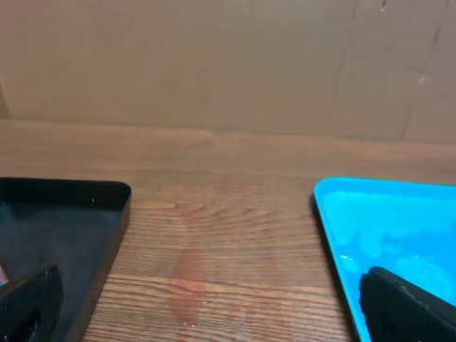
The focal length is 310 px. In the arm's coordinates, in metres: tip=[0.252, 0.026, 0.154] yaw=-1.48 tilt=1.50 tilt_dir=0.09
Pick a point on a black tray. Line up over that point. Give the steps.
Black tray: at (46, 221)
Where the gripper would land: below the picture
Offset right in the picture ≈ -0.189 m
Offset up in the picture ≈ 0.217 m
Picture right, in the arm's axes = (cos(yaw), sin(yaw)) = (cos(-1.48), sin(-1.48)) = (0.091, -0.996)
Picture up, in the arm's axes = (-sin(yaw), cos(yaw)) = (0.996, 0.091)
Move = offset right · picture right + offset up · picture up = -0.189 · (0.091, -0.996) + 0.217 · (0.996, 0.091) = (0.199, 0.208) m
Goal = tip + move = (0.252, 0.026) + (0.199, 0.208) = (0.451, 0.234) m
Length of the move = √(0.199² + 0.208²) = 0.288 m
Lined up before the move (within 0.02 m)? 0.288 ≥ 0.02, so no
